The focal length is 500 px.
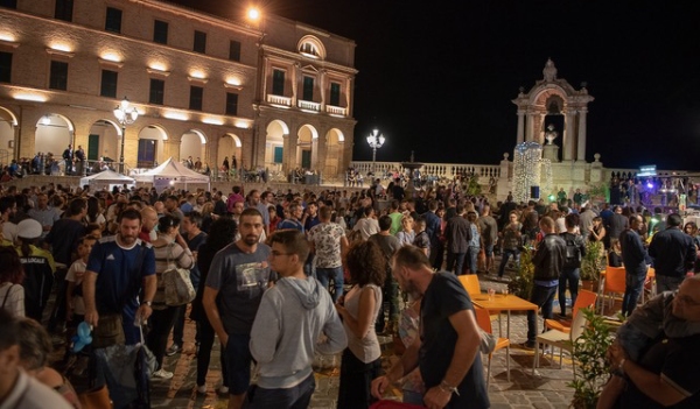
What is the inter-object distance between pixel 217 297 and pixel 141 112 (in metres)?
29.3

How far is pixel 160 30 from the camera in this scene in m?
31.3

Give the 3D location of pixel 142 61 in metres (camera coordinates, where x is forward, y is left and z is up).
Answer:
(30.53, 12.61, 8.74)

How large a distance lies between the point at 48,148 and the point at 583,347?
3317cm

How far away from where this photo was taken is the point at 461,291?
2857mm

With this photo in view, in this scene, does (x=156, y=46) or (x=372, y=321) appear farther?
(x=156, y=46)

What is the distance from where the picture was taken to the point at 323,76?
38.5 metres

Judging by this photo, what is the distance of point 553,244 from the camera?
7.22 m

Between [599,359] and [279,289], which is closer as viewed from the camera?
[279,289]

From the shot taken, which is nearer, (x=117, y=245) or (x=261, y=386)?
(x=261, y=386)

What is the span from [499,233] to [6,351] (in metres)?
15.5

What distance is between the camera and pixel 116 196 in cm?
1305

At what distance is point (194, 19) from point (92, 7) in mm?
6187

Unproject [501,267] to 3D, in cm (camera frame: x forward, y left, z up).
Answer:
(1187, -358, -149)

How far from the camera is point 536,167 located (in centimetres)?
2438

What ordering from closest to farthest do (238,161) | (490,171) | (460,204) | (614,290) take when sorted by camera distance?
(614,290) → (460,204) → (490,171) → (238,161)

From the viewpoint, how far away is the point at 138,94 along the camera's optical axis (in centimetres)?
3045

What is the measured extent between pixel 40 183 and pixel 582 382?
23659 mm

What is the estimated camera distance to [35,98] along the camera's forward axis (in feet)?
88.6

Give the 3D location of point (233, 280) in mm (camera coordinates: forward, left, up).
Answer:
(3975, 920, -601)

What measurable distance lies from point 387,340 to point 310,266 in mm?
1567

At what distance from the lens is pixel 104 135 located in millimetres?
31703

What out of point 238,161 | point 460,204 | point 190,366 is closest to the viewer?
point 190,366
